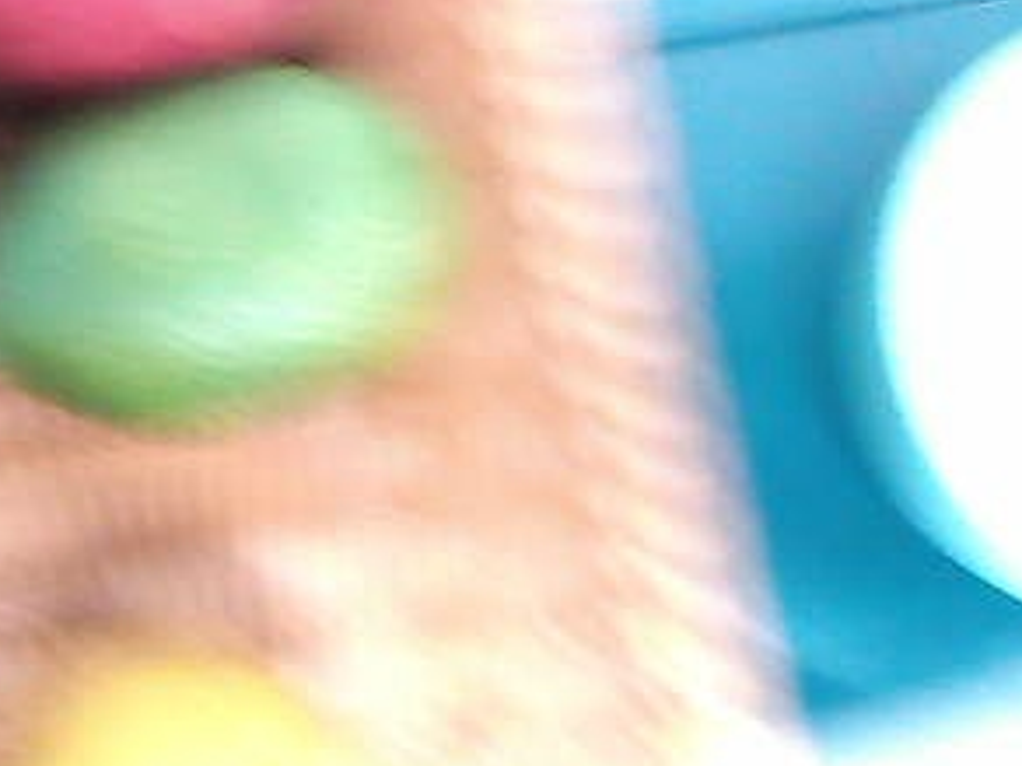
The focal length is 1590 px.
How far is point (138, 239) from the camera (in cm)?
25.5
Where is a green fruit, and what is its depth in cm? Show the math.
Pixel: (225, 246)
Opposite edges: (159, 91), (256, 413)
Size in pixels = sqrt((256 - 159)**2 + (413 - 91)**2) = 336 px
Actual size ~ 5.5 cm
Distance = focal length * actual size / size in pixels = 1590 * 5.5 / 336 = 26.0 cm
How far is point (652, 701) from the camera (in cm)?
25.6
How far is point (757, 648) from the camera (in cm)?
32.8
